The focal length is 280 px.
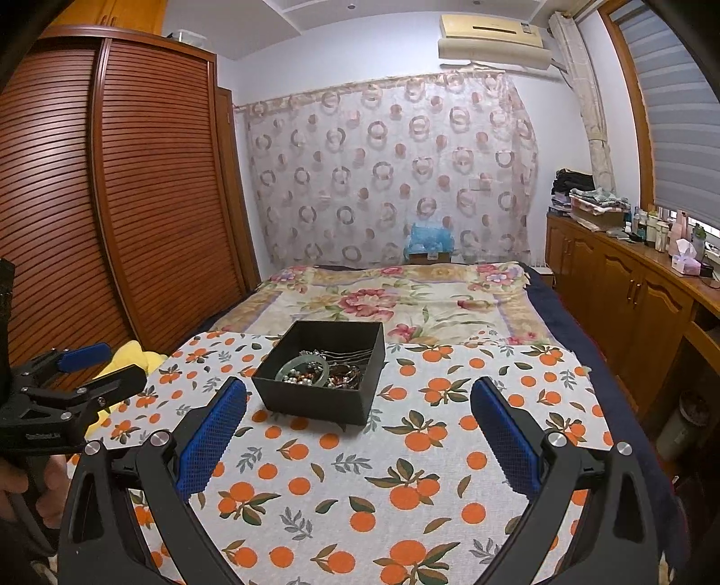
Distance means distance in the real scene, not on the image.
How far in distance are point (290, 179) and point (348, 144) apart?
56.7 centimetres

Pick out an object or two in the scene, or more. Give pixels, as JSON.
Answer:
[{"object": "wooden wardrobe", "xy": [113, 203]}]

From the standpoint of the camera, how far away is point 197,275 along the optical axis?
3.611 ft

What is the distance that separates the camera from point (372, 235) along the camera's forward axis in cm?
216.8

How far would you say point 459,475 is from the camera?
20.8 centimetres

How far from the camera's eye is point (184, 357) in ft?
1.45

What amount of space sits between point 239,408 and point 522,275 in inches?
56.49

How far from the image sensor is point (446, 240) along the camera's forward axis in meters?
1.98

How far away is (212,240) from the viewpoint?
1190 millimetres

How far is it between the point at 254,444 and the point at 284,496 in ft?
0.25

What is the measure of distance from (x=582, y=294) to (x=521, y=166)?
103.4cm

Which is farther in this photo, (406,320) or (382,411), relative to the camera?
(406,320)

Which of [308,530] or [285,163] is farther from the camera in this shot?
[285,163]

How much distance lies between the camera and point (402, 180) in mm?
1937

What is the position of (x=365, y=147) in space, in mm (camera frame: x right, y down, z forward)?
(53, -1188, 1874)

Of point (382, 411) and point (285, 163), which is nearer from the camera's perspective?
point (382, 411)

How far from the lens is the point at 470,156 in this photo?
1728 mm

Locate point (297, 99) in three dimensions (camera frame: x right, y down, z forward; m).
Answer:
(-0.495, -1.656, 1.767)
